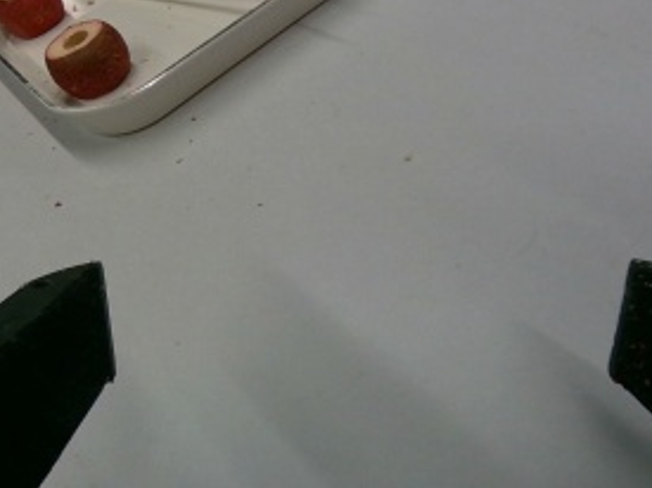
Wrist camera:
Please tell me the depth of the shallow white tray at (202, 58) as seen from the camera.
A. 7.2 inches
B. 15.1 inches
A
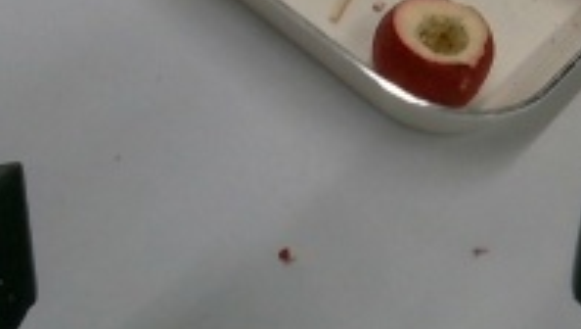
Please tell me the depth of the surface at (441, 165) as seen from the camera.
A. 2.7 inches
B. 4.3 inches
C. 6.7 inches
C
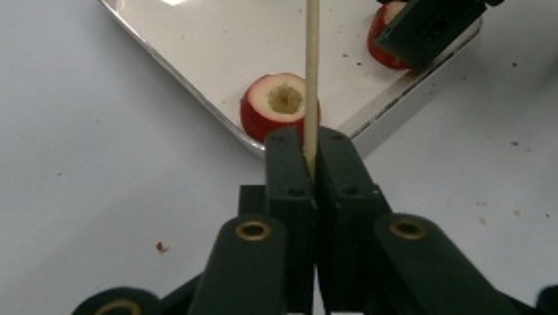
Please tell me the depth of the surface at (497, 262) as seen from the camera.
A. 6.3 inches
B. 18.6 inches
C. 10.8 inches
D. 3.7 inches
A
